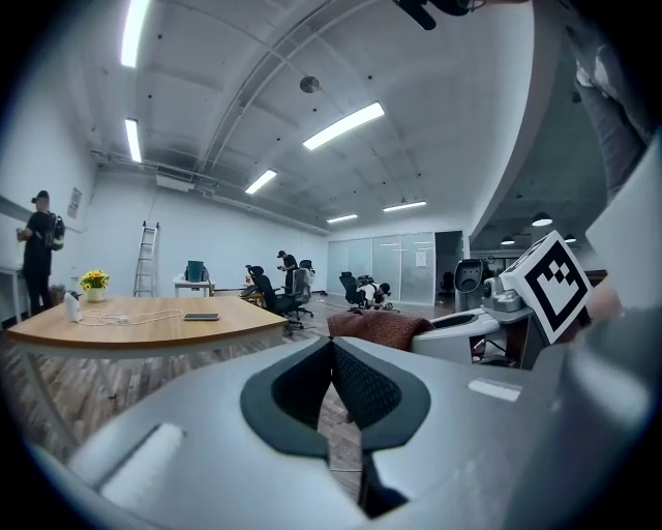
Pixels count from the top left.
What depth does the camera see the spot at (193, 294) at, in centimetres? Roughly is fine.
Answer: 328 centimetres or so.
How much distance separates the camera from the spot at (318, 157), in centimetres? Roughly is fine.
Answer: About 338 centimetres.
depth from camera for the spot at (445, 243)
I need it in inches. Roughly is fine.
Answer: About 175 inches.
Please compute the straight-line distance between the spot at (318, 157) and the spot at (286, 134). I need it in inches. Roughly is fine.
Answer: About 40 inches apart.
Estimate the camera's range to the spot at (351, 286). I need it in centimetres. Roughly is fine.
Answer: Maybe 349 centimetres.
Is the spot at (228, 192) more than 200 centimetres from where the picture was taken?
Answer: Yes
